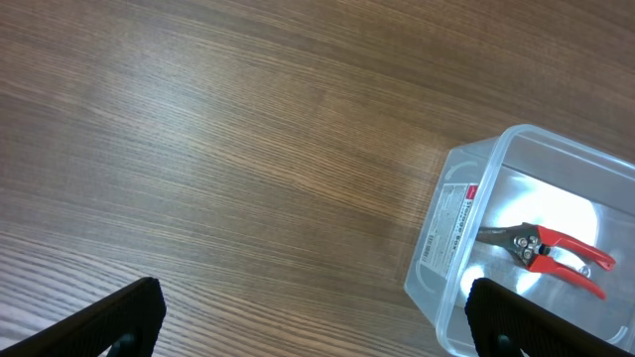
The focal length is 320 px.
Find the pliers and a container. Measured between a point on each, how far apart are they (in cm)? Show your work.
Pliers: pixel (528, 239), depth ≈ 34.2 cm
Container: pixel (526, 177), depth ≈ 35.3 cm
Offset across the image ≈ 6.7 cm
Depth offset = 35.3 - 34.2 = 1.1 cm
Total distance = √(offset across the image² + depth offset²) = √(6.7² + 1.1²) = 6.8 cm
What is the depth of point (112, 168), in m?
0.298
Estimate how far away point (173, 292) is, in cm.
30.8
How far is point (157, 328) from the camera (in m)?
0.094
